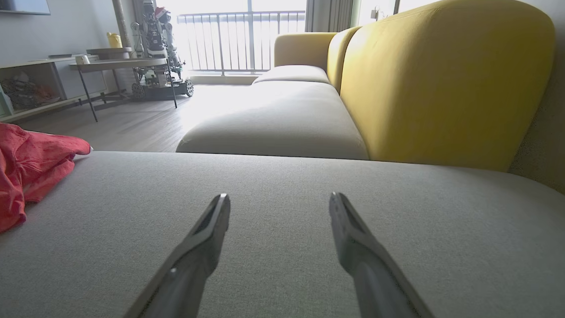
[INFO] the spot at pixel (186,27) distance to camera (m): 3.41
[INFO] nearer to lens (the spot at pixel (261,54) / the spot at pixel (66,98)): spot at pixel (66,98)
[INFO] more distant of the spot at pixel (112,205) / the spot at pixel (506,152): spot at pixel (506,152)
